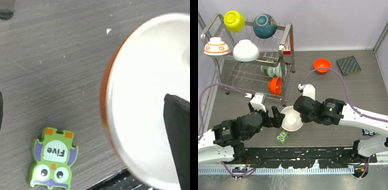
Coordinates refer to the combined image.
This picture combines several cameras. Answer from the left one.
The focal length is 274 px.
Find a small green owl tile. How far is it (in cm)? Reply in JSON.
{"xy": [53, 157], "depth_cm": 32.2}
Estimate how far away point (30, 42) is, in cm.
36.6
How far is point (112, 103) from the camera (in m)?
0.16
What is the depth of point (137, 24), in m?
0.43
